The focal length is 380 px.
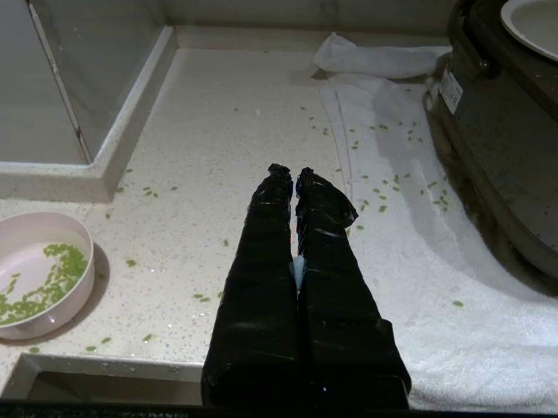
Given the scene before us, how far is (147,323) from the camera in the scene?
32.7cm

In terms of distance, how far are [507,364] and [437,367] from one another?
0.06 meters

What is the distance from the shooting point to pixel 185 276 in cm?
36.2

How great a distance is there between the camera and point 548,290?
14.72 inches

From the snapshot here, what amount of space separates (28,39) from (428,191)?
1.425 feet

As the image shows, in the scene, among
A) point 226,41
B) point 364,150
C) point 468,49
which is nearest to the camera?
point 468,49

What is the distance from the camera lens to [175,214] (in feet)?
1.36

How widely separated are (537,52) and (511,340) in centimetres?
25.0

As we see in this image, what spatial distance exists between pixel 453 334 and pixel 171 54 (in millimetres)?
603

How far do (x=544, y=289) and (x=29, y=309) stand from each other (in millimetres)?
467

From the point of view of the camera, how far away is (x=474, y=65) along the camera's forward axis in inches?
15.24

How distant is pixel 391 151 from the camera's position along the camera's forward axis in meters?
0.51

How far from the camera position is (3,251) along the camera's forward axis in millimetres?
337

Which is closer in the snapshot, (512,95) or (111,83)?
(512,95)

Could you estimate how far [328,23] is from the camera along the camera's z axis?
2.284 feet

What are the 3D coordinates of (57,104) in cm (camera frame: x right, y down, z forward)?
(-20.7, -9.9, 34.9)

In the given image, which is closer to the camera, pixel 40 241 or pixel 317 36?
pixel 40 241

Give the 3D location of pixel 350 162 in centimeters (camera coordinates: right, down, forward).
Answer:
(9.2, -6.0, 49.5)

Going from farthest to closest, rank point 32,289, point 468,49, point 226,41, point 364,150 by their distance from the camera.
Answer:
point 226,41, point 364,150, point 468,49, point 32,289

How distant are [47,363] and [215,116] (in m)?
0.38

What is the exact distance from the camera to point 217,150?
0.50 meters

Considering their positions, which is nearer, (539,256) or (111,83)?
(539,256)

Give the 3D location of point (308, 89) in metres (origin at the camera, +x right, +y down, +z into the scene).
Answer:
(0.050, -0.193, 0.620)
